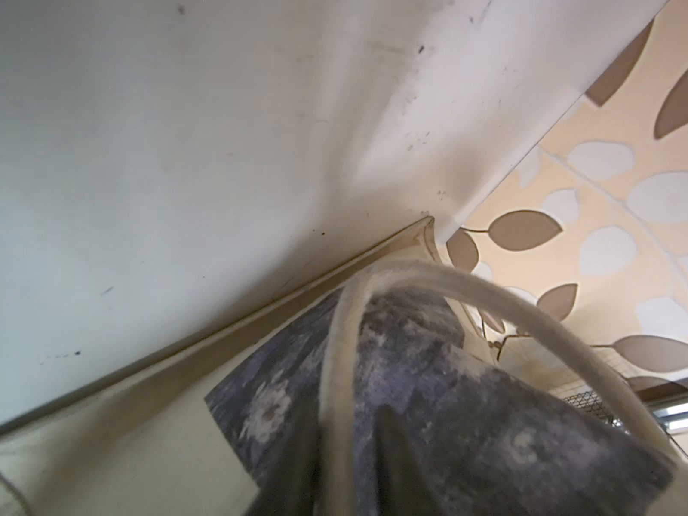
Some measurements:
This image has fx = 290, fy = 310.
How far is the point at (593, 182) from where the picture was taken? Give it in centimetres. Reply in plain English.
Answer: The camera depth at the point at (593, 182) is 42.5 cm.
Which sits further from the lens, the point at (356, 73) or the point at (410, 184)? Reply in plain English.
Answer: In this photo, of the point at (410, 184) and the point at (356, 73), the more distant one is the point at (410, 184).
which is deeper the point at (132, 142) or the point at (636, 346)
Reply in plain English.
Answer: Of the point at (132, 142) and the point at (636, 346), the one with the larger depth is the point at (636, 346).
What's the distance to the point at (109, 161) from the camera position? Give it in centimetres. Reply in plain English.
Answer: The picture puts the point at (109, 161) at a depth of 7.0 cm.
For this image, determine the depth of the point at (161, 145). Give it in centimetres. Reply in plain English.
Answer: Relative to the camera, the point at (161, 145) sits at a depth of 7.5 cm.
